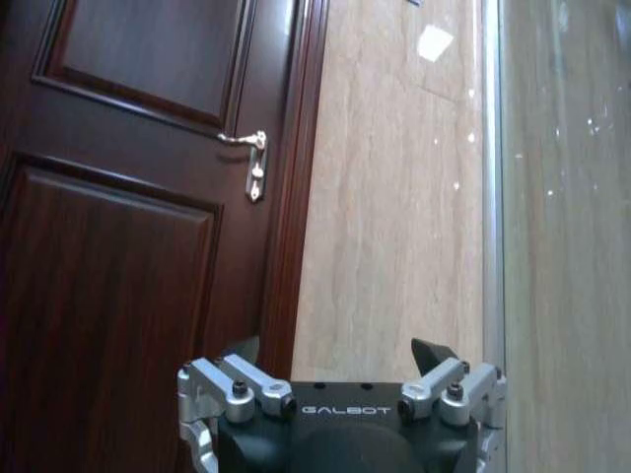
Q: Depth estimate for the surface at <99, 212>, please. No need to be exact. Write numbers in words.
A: seven hundred ten millimetres
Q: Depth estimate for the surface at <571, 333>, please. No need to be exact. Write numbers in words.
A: nine hundred four millimetres
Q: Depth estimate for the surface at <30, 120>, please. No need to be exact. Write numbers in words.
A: seven hundred millimetres
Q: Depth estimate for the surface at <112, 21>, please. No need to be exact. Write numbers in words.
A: seven hundred eighty-nine millimetres
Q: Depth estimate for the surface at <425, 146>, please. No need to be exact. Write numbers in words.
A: eight hundred eighty millimetres
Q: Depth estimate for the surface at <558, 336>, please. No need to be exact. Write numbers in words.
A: eight hundred seventy-five millimetres
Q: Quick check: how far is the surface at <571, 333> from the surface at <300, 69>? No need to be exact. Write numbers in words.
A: nine hundred twenty-nine millimetres
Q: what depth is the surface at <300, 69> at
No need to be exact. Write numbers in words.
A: seven hundred ninety-five millimetres
